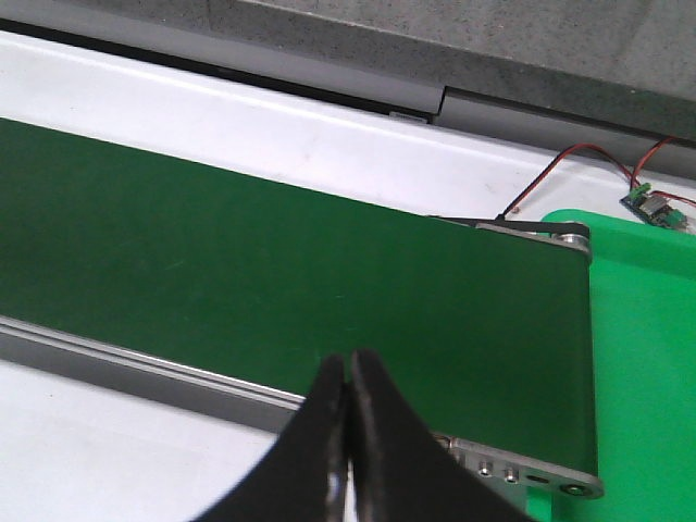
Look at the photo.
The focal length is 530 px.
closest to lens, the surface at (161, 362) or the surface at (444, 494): The surface at (444, 494).
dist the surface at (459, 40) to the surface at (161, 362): 35.3 centimetres.
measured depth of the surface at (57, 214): 34.2 centimetres.
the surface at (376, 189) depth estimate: 47.2 centimetres.
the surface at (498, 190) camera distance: 48.3 centimetres.
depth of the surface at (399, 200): 46.6 centimetres.
